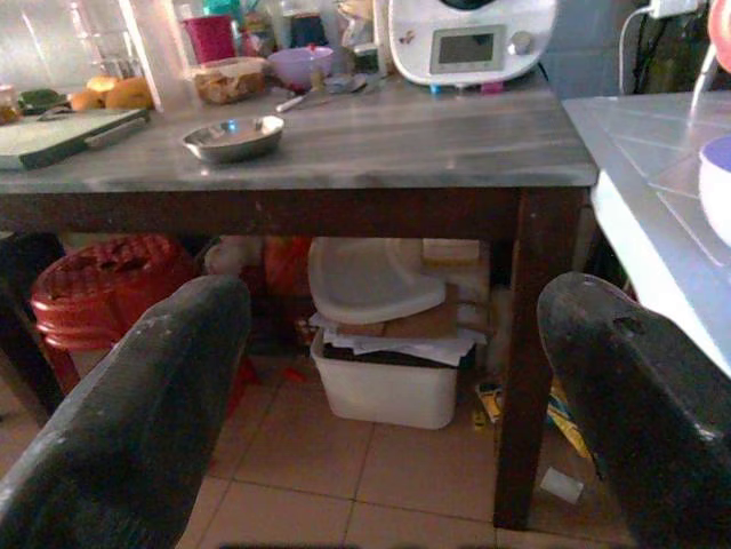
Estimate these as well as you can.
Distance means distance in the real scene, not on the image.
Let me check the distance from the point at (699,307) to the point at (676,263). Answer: They're about 4.5 cm apart.
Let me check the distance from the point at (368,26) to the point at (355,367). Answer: They're about 70.1 cm apart.
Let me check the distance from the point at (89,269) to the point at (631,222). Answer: They're about 91.9 cm apart.
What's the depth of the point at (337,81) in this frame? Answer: Maybe 89.5 cm.
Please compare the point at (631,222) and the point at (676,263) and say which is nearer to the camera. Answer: The point at (676,263) is nearer the lens.
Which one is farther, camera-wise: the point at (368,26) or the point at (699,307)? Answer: I'd go with the point at (368,26).
